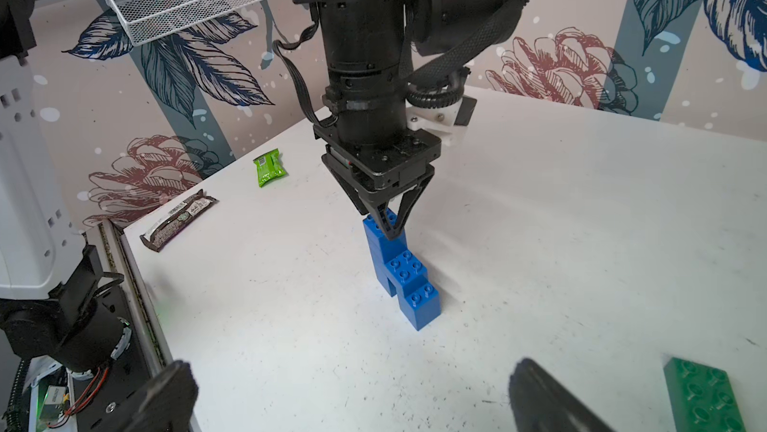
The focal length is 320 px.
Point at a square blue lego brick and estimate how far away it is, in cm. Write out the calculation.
Location: (419, 306)
Edge pixels: (405, 315), (437, 291)
Apparent span = sqrt((437 - 405)^2 + (315 - 291)^2) = 40 px
Real span: about 4.0 cm
Distance from the camera = focal length * real span / apparent span = 320 * 4.0 / 40 = 32.0 cm
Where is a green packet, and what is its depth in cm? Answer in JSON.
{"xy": [270, 168], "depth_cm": 61.6}
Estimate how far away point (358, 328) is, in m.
0.357
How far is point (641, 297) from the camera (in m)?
0.318
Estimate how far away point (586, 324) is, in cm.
30.9
